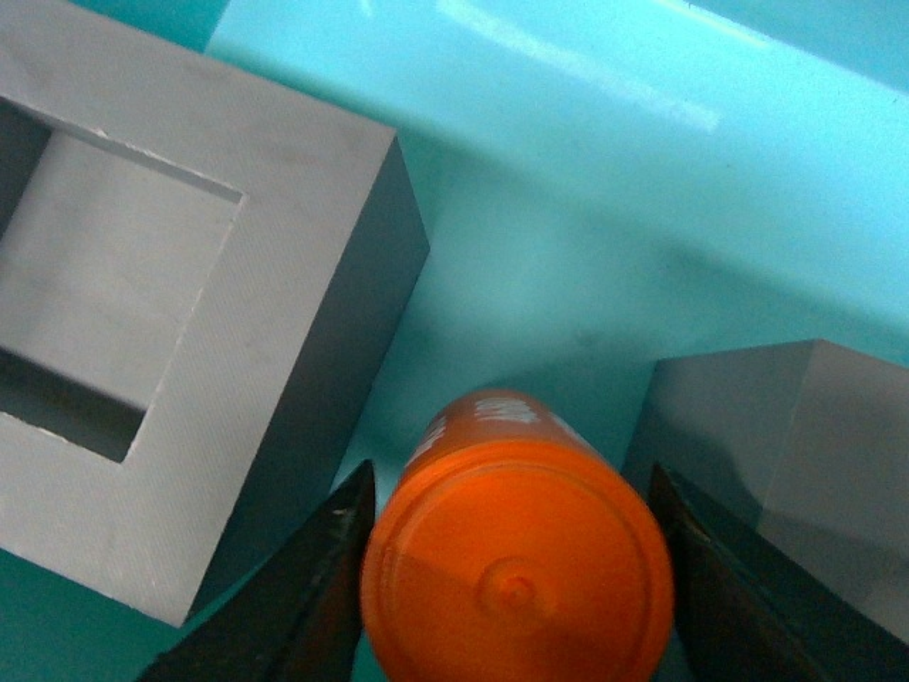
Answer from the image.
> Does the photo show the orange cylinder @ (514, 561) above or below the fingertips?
below
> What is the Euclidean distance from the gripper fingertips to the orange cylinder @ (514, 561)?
approximately 24 mm
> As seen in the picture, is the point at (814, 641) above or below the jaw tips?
below
